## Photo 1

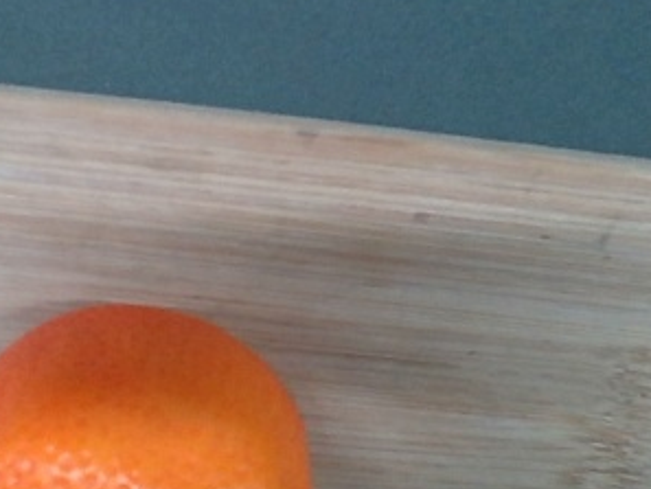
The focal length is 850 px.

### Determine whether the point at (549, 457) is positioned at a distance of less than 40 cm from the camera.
yes

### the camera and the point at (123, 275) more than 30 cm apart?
no

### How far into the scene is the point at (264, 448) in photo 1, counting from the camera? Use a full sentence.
Along the camera's viewing axis, the point at (264, 448) in photo 1 is 13.2 cm out.

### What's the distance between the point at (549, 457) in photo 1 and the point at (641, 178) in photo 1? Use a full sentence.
A string stretched from the point at (549, 457) in photo 1 to the point at (641, 178) in photo 1 would measure 5.9 cm.

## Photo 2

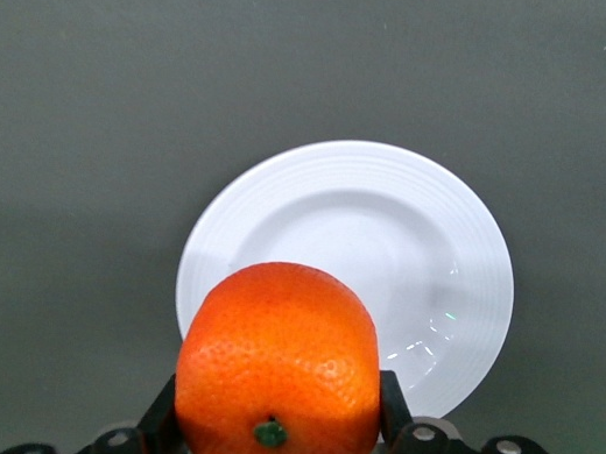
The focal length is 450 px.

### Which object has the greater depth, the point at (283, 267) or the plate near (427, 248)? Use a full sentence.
Measured from the camera, the farther of the point at (283, 267) and the plate near (427, 248) is the plate near (427, 248).

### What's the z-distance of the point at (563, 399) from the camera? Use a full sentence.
From where the picture was taken, the point at (563, 399) is about 35.1 cm away.

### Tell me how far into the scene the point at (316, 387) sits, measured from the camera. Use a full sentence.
The camera is separated from the point at (316, 387) by 12.0 cm.

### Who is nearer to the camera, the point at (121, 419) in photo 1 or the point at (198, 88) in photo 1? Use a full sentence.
Between the point at (121, 419) in photo 1 and the point at (198, 88) in photo 1, the one that comes first in depth is the point at (121, 419) in photo 1.

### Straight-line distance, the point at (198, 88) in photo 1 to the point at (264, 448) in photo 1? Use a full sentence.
Measured point to point, the point at (198, 88) in photo 1 and the point at (264, 448) in photo 1 are 7.5 cm apart.

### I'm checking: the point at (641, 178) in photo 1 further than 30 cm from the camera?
no

